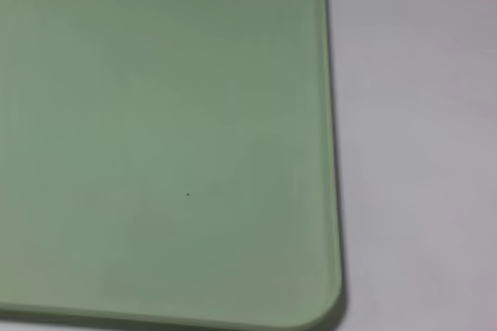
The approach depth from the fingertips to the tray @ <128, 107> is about 38cm.
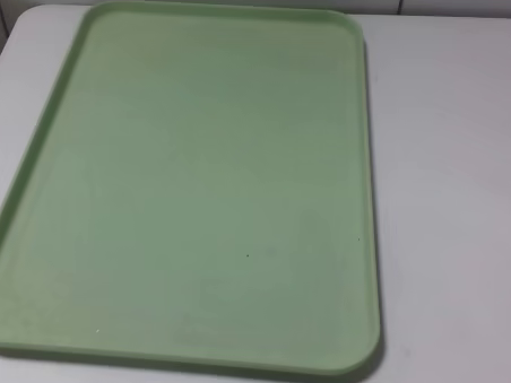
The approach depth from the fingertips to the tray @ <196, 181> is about 38cm.
